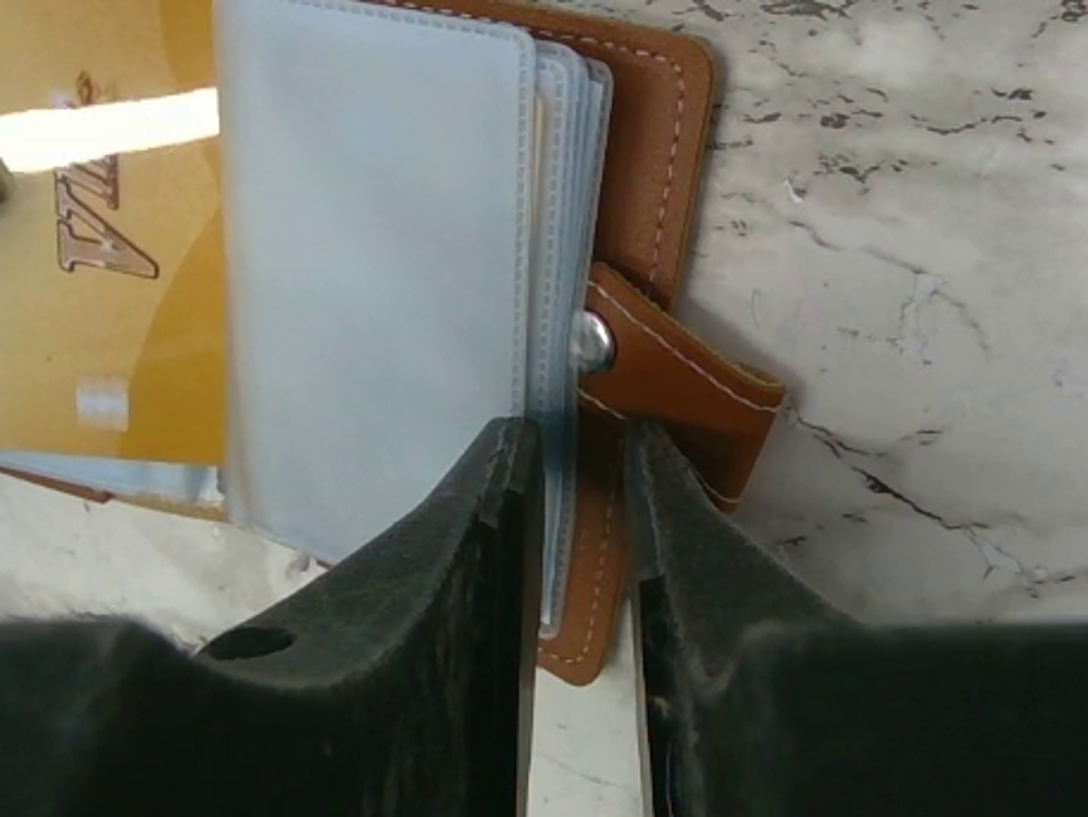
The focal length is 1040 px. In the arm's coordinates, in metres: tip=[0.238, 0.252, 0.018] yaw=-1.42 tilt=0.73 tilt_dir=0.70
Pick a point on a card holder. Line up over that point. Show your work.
Card holder: at (722, 401)
Where the gripper would land: (585, 441)
Error right in the image ~ 0.020 m
Error up in the image ~ 0.008 m
Image right, in the arm's axes = (cos(yaw), sin(yaw)) = (cos(-1.42), sin(-1.42)) = (0.150, -0.989)
Image up, in the arm's axes = (-sin(yaw), cos(yaw)) = (0.989, 0.150)
Move = error right * image right + error up * image up = 0.020 * (0.150, -0.989) + 0.008 * (0.989, 0.150) = (0.011, -0.019) m
Target = tip + move = (0.238, 0.252) + (0.011, -0.019) = (0.249, 0.233) m
Length of the move = sqrt(0.011**2 + (-0.019)**2) = 0.022 m
Lined up already (within 0.02 m)? 0.022 >= 0.02, so no
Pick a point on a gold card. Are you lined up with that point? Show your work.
Gold card: at (48, 44)
Where the gripper would land: (585, 441)
Error right in the image ~ -0.078 m
Error up in the image ~ 0.056 m
Image right, in the arm's axes = (cos(yaw), sin(yaw)) = (cos(-1.42), sin(-1.42)) = (0.150, -0.989)
Image up, in the arm's axes = (-sin(yaw), cos(yaw)) = (0.989, 0.150)
Move = error right * image right + error up * image up = -0.078 * (0.150, -0.989) + 0.056 * (0.989, 0.150) = (0.044, 0.086) m
Target = tip + move = (0.238, 0.252) + (0.044, 0.086) = (0.282, 0.338) m
Length of the move = sqrt(0.044**2 + 0.086**2) = 0.097 m
Lined up (within 0.02 m)? 0.097 >= 0.02, so no
